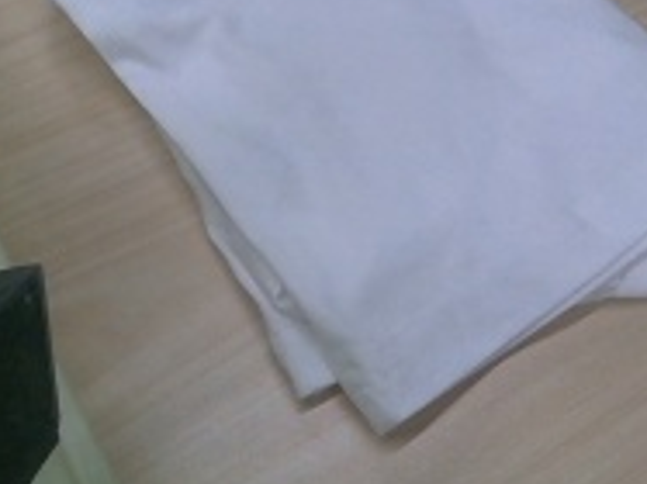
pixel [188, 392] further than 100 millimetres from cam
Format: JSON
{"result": true}

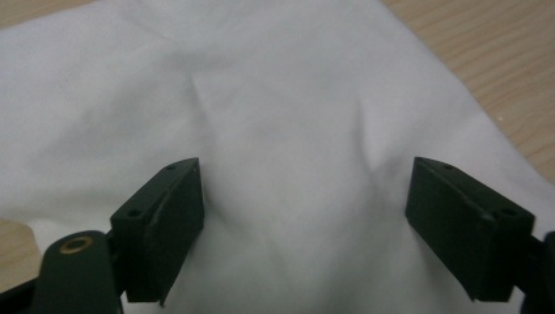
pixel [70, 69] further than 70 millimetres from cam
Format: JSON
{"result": true}

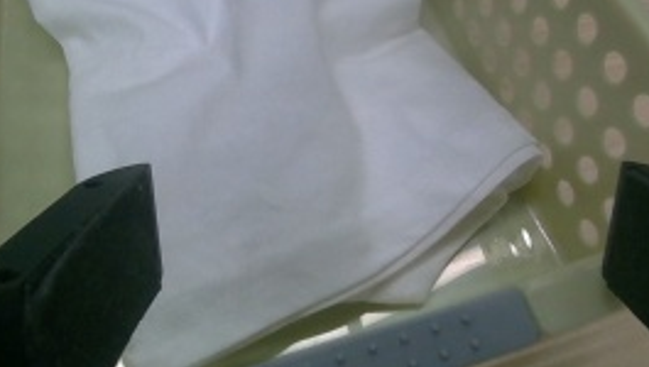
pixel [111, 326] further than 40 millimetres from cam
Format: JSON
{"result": true}

